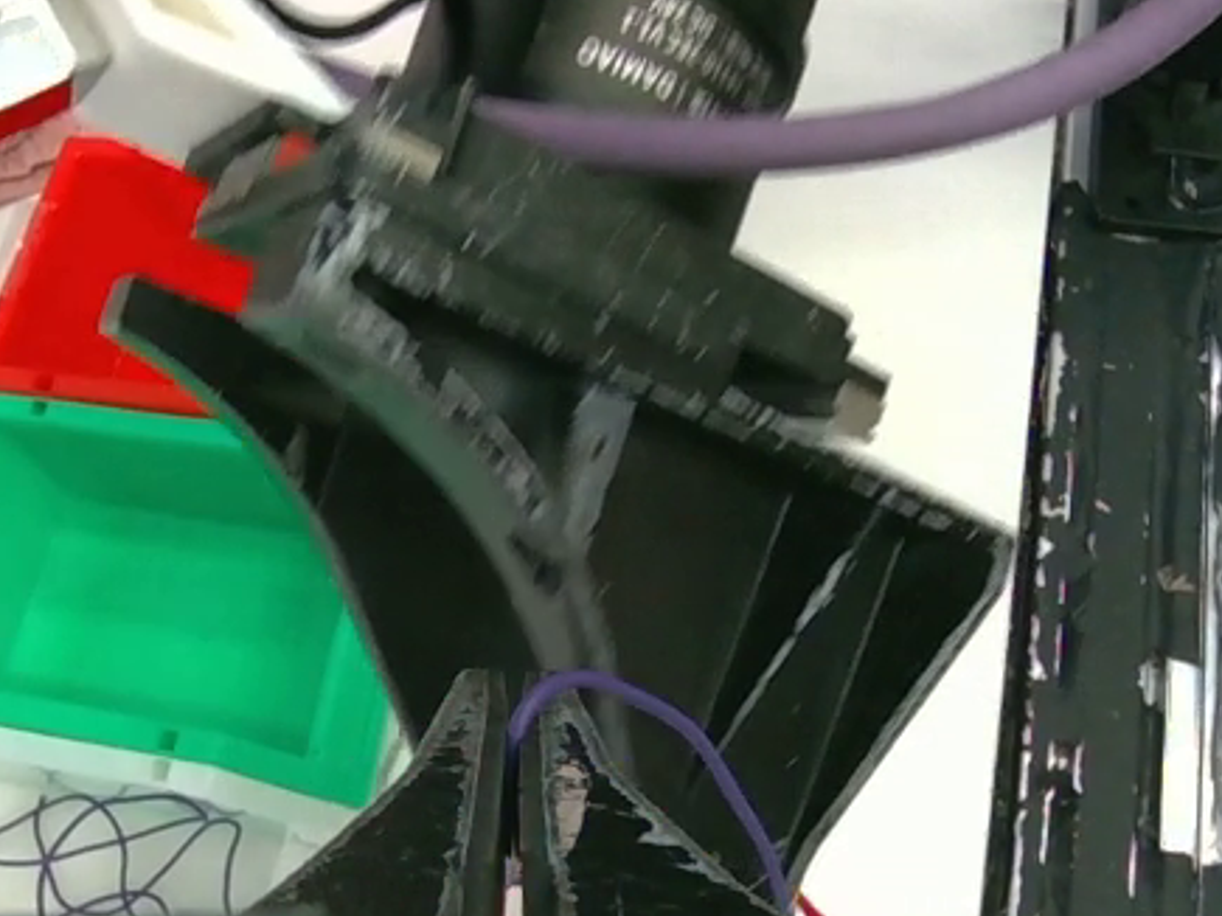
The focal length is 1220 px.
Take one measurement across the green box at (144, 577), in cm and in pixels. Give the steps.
Actual span ≈ 12.1 cm
Edges: (107, 745), (181, 416)
Span in the image = sqrt((181 - 107)^2 + (745 - 416)^2) = 337 px
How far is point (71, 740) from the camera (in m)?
0.399
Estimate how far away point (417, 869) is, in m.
0.086
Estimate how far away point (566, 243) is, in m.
0.127
